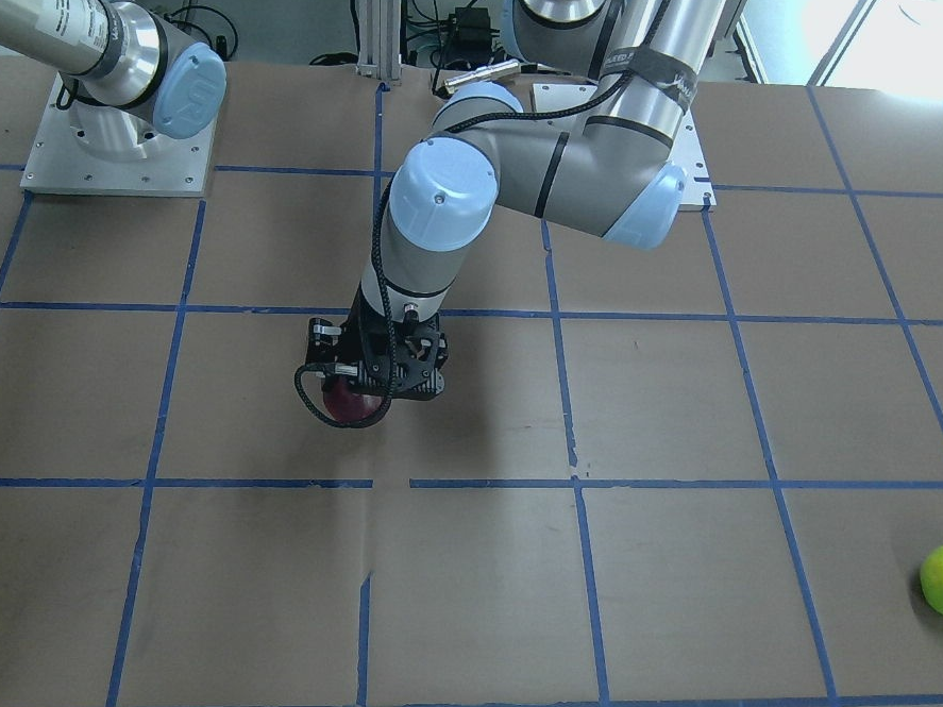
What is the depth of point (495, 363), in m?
0.942
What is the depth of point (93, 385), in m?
0.901
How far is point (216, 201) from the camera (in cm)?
104.7
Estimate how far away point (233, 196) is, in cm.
105.2
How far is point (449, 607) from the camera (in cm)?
79.0
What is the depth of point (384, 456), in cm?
86.6
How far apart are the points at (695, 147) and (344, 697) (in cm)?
92.7
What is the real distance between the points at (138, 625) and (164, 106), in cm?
57.9
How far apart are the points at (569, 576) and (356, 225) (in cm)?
54.9
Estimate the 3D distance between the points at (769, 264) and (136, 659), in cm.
93.8
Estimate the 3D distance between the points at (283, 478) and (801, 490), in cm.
60.6
